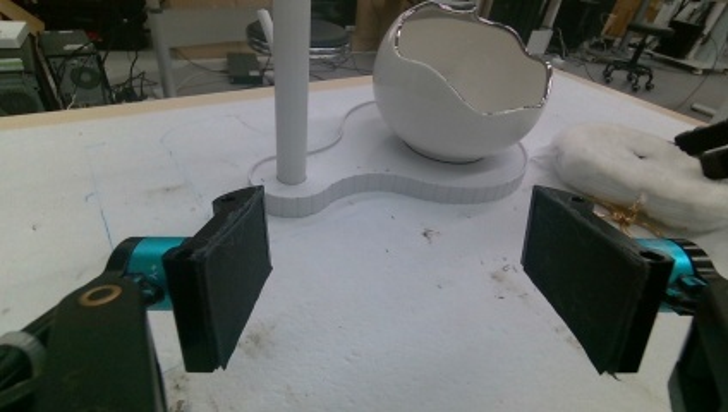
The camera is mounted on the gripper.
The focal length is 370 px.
Input: In this image, which is closer: point column 291, row 67 or point column 48, row 103?
Output: point column 291, row 67
Input: Is point column 424, row 50 out past 200 mm from the camera? (Y/N)
Output: Y
Input: I'd like the distance from the camera to point column 266, row 35. [millimeters] Number only.
Output: 231
Input: So how far away from us is point column 45, row 47 in this picture? [millimeters] Number only.
Output: 1276
Input: how far apart point column 291, row 67 and point column 266, row 35
[millimeters] Number only.
Output: 39
Input: Could you estimate how far point column 112, row 62 is from the camera? [millimeters] Number only.
Output: 2038
